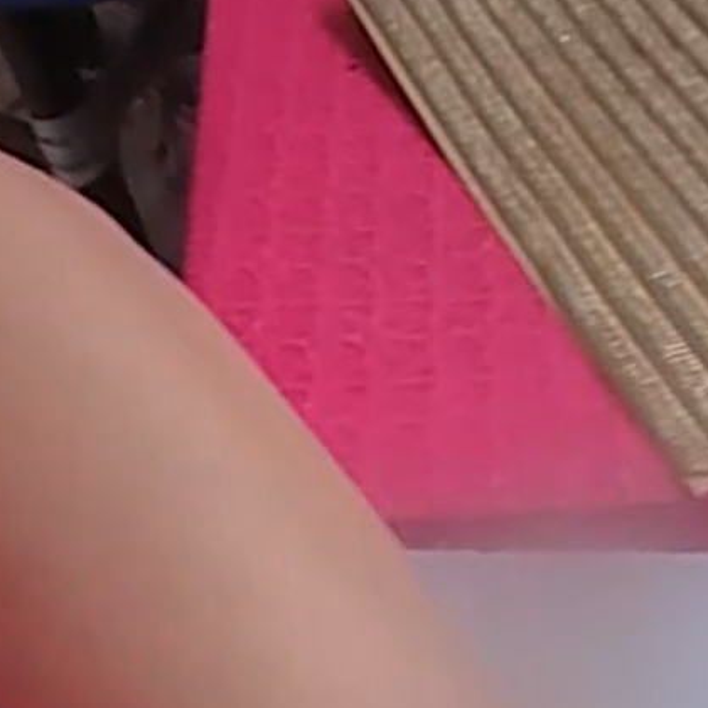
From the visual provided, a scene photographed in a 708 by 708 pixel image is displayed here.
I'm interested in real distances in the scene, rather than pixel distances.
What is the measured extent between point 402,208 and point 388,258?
0.064 feet

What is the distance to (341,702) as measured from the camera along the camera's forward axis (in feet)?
0.65

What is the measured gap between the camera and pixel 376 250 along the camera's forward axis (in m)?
0.39

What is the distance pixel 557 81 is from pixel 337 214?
8.4 centimetres

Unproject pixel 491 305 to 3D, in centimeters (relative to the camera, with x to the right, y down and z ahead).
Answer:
(3.9, -1.4, 36.8)

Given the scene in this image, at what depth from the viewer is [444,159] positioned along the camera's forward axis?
399 mm

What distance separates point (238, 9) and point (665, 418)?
0.710 ft

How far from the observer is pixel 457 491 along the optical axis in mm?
336

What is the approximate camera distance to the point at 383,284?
376 mm

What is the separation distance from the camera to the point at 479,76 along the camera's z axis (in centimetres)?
40.8

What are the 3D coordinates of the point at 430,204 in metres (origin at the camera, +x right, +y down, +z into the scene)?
(0.023, -0.045, 0.391)

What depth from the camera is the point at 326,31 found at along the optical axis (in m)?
0.44

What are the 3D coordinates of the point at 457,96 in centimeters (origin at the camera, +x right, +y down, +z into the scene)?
(3.3, -8.2, 40.7)

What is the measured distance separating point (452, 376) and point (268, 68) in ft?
0.45

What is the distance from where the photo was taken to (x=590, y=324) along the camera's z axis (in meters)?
0.36

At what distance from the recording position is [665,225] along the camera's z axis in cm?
37.5

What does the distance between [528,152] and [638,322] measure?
0.07 metres
